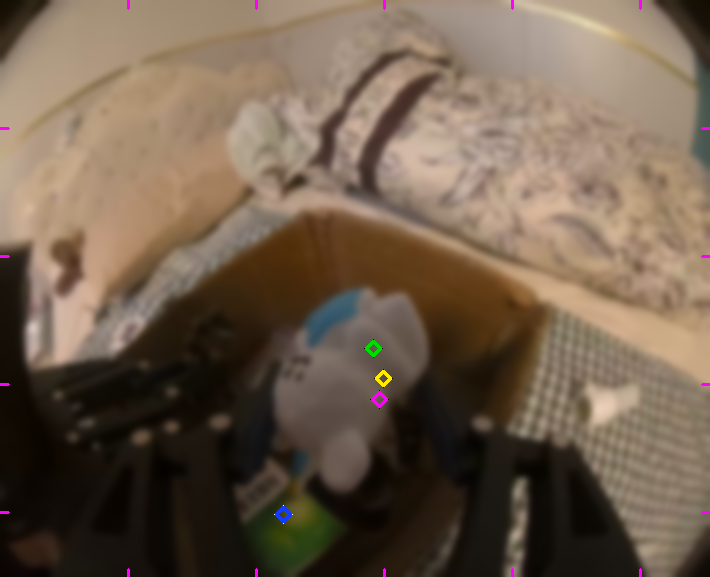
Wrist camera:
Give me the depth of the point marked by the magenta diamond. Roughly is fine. About 0.09m.
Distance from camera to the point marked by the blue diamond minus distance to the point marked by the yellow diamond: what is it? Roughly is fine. About 0.04m.
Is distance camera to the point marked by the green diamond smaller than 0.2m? Yes.
